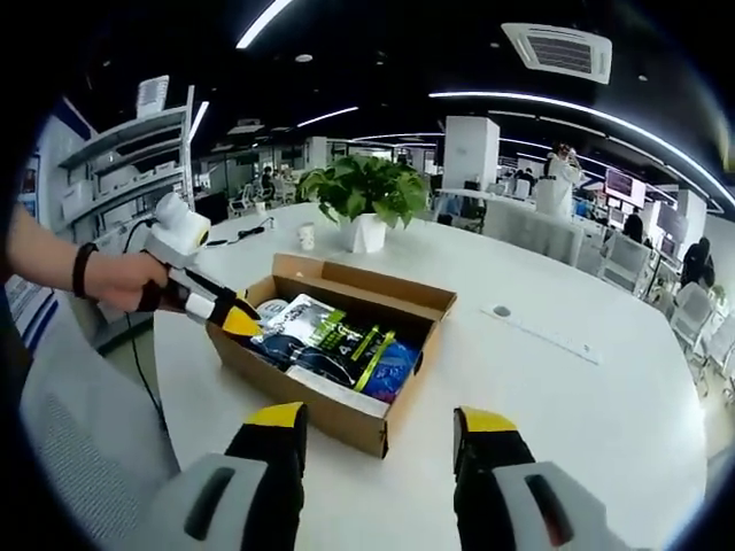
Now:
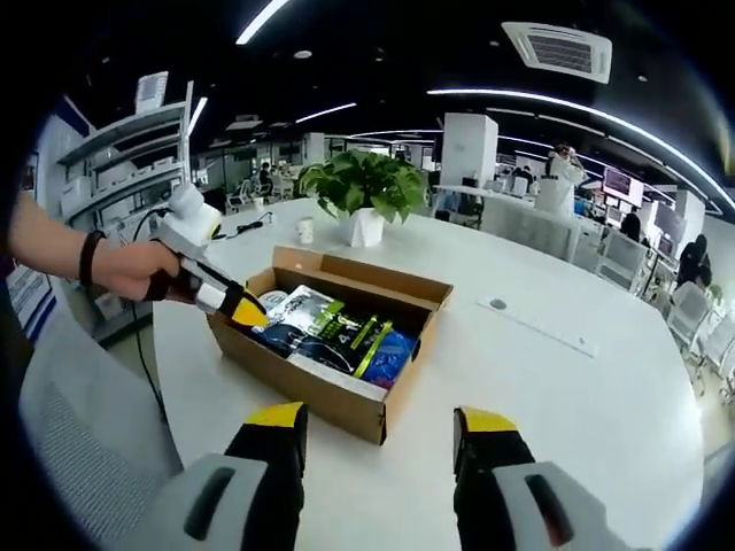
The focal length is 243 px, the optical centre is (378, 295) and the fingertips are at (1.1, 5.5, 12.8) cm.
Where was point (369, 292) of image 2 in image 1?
[370, 301]
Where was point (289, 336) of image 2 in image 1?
[290, 347]
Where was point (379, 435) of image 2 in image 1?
[381, 449]
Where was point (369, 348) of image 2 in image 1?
[370, 359]
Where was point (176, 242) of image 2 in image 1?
[163, 253]
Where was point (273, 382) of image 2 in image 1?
[273, 393]
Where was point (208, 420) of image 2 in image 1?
[208, 431]
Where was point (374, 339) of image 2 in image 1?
[375, 351]
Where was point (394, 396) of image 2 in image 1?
[396, 410]
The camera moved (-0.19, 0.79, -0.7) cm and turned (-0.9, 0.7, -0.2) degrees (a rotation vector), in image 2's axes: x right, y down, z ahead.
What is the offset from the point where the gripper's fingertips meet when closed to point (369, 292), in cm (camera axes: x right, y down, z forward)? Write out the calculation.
Match in image 1: (370, 301)
Lens distortion: small
With the camera's turn undone = (370, 301) rotated by (0.9, -0.7, 0.2) degrees = (367, 297)
Shift in y = 297 − 292 = 5 px, too small to triangulate
Depth ≈ 33.3 cm
Right of the camera = (x − centre x) × depth ÷ focal length = (369 − 378) × 33.3 ÷ 243 = -1.2 cm
Down from the camera = (y − centre y) × depth ÷ focal length = (292 − 295) × 33.3 ÷ 243 = -0.4 cm
From the fingertips = (right, down, depth) − fingertips = (-1.2, -0.4, 33.3) − (1.1, 5.5, 12.8) = (-2.3, -5.9, 20.5) cm
Between the fingers? no
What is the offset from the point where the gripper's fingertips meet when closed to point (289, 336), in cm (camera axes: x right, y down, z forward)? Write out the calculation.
Match in image 1: (290, 347)
Lens distortion: small
With the camera's turn undone = (290, 347) rotated by (0.9, -0.7, 0.2) degrees = (287, 343)
Shift in y = 343 − 336 = 7 px, too small to triangulate
Depth ≈ 28.6 cm
Right of the camera ≈ -11.1 cm
Down from the camera ≈ 5.1 cm
From the fingertips = (right, down, depth) − fingertips = (-11.1, 5.1, 28.6) − (1.1, 5.5, 12.8) = (-12.2, -0.4, 15.8) cm
Between the fingers? no
